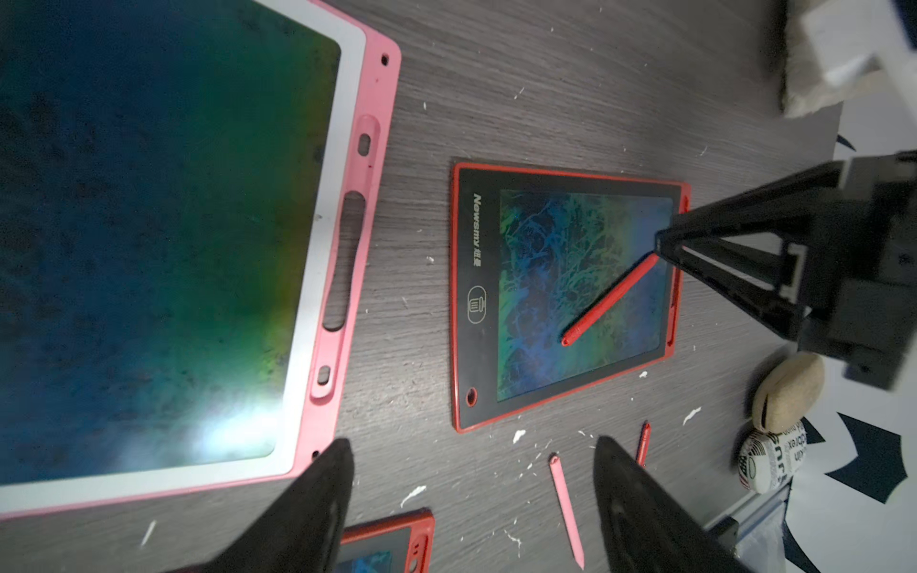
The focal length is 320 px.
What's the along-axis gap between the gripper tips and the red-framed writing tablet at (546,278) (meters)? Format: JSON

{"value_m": 0.120}

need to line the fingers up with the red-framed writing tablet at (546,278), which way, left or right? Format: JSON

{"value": "right"}

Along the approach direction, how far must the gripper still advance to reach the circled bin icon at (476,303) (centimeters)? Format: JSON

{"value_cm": 9.3}

